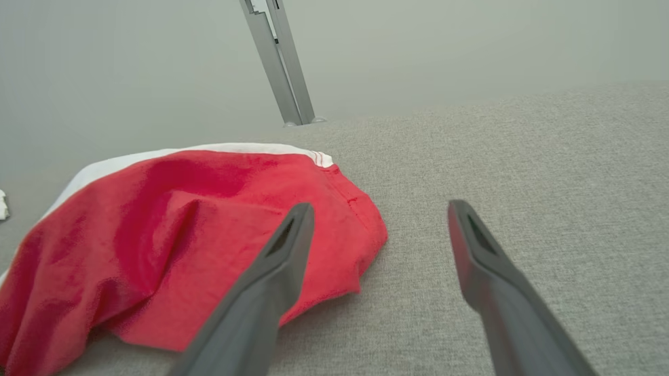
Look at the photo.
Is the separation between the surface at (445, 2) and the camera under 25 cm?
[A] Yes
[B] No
[B]
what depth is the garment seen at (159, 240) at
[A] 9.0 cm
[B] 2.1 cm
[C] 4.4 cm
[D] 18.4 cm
[D]
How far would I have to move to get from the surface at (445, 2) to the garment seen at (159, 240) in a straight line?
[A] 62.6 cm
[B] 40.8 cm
[A]
